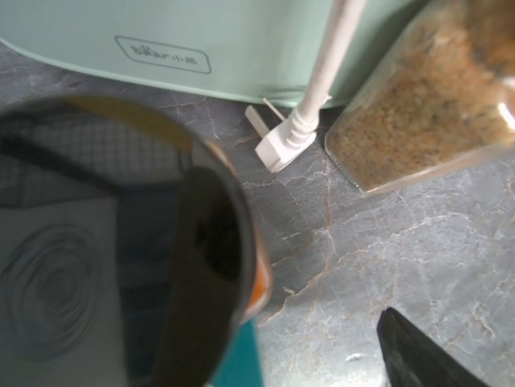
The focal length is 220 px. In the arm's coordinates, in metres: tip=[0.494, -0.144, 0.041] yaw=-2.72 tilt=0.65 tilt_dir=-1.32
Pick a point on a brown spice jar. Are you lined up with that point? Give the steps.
Brown spice jar: pixel (472, 81)
Where the gripper would land if it went straight down: (270, 297)
Offset right in the picture ≈ 0.047 m
Offset up in the picture ≈ 0.073 m
Picture right, in the arm's axes = (cos(yaw), sin(yaw)) = (cos(-2.72), sin(-2.72)) = (-0.912, -0.409)
Picture up, in the arm's axes = (-sin(yaw), cos(yaw)) = (0.409, -0.912)
Move = offset right × picture right + offset up × picture up = 0.047 × (-0.912, -0.409) + 0.073 × (0.409, -0.912) = (-0.013, -0.086) m
New position = tip + move = (0.494, -0.144) + (-0.013, -0.086) = (0.481, -0.230) m
Distance to move = √((-0.013)² + (-0.086)²) = 0.087 m
Lined up (within 0.02 m)? 0.087 ≥ 0.02, so no
